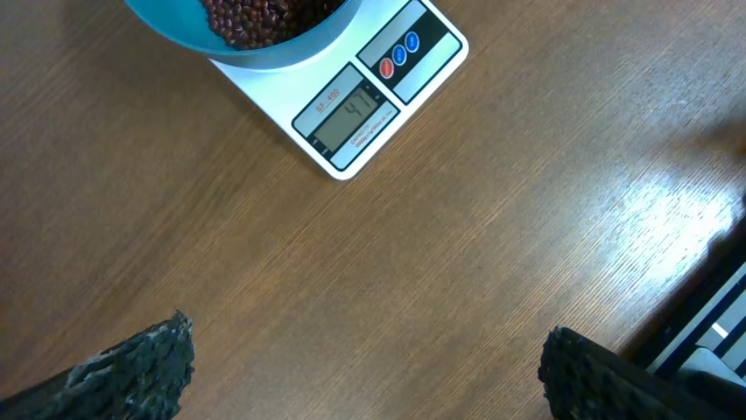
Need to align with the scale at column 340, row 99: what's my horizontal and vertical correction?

Left: 25 mm; up: 20 mm.

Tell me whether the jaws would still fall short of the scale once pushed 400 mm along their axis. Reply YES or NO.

NO.

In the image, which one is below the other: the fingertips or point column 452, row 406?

Point column 452, row 406.

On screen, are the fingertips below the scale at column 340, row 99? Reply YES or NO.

YES.

